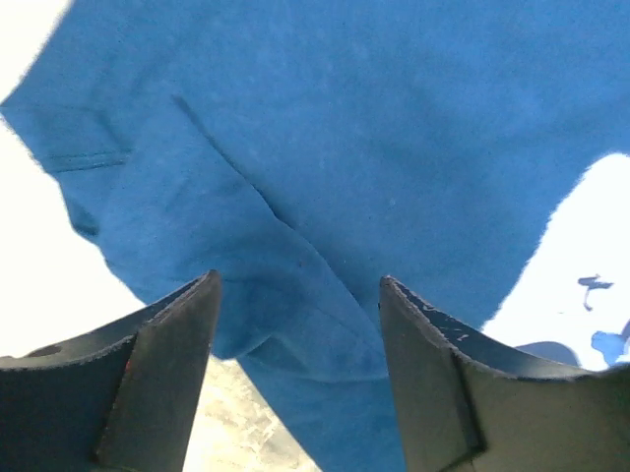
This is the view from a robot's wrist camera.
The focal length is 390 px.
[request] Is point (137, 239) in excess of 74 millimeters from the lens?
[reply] Yes
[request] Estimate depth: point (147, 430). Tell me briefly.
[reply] The depth is 87 millimeters.
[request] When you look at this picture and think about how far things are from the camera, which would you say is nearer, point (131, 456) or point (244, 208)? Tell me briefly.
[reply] Point (131, 456), it seems.
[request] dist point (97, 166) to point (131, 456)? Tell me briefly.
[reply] Approximately 137 millimeters.
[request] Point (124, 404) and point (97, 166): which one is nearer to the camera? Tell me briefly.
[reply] point (124, 404)
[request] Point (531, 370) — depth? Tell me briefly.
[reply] Estimated at 62 millimeters.
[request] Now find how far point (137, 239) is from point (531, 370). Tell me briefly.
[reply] Around 160 millimeters, point to point.
